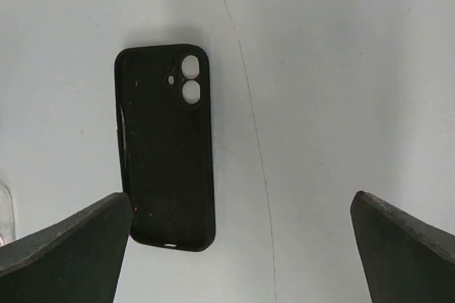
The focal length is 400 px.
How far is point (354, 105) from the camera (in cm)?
24.4
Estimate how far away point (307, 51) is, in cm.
25.0
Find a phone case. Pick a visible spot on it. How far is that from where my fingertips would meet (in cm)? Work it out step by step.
Where the fingertips would meet: pixel (240, 202), depth: about 14.9 cm
Phone case: pixel (163, 129), depth: about 29.9 cm
Forward = object depth - fingertip depth = 29.9 - 14.9 = 15.0 cm
Right of the fingertips: about -5.9 cm
Down from the fingertips: about -3.8 cm
Straight-line distance = sqrt(forward^2 + right^2 + down^2) = sqrt(15.0^2 + (-5.9)^2 + (-3.8)^2) = 16.6 cm
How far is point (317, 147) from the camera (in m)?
0.257
